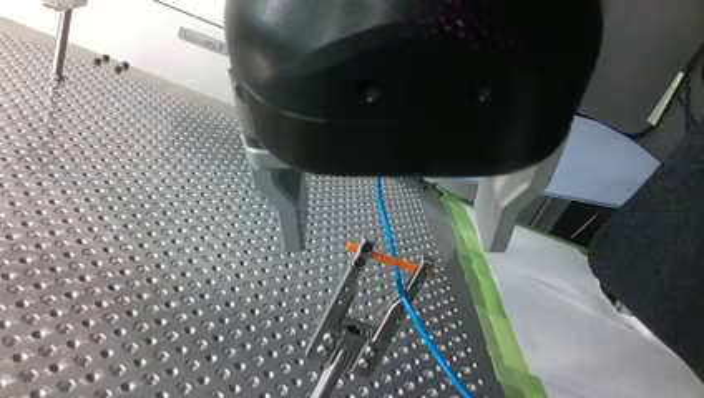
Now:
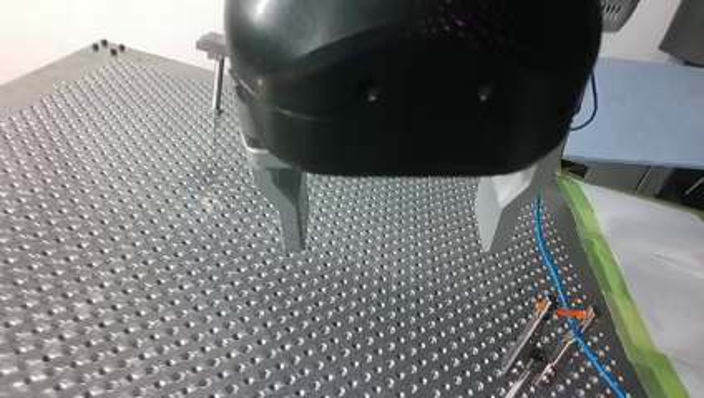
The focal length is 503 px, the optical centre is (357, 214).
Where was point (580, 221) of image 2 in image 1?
[460, 238]
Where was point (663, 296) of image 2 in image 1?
[540, 318]
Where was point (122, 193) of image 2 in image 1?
out of view
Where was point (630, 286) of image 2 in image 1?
[506, 305]
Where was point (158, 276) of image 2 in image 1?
out of view
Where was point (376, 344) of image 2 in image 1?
[178, 341]
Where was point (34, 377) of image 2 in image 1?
out of view
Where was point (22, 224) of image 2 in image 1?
out of view
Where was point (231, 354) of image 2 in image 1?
out of view
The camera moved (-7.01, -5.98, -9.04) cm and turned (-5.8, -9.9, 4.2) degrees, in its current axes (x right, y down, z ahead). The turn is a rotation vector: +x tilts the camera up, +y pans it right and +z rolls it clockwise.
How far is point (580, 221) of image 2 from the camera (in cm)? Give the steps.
Match in image 1: (460, 238)
Lens distortion: small
Without the rotation = (460, 238) rotated by (5.8, 9.9, -4.2) degrees = (555, 176)
Shift in y = 176 − 221 = -45 px
Pixels from centre = 176 − 214 = -38 px
Depth = (focal length × move down − pixels from centre × move ahead) / shift = (503 × (-5.98) − (-38) × (-9.04)) / (-45) = (-3007.94 − 343.52) / (-45) = -3351.46 / (-45) = 74.5 cm
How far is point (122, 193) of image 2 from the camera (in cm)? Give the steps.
Match in image 1: out of view, so can't triangulate
Estimated depth ≈ 53.5 cm
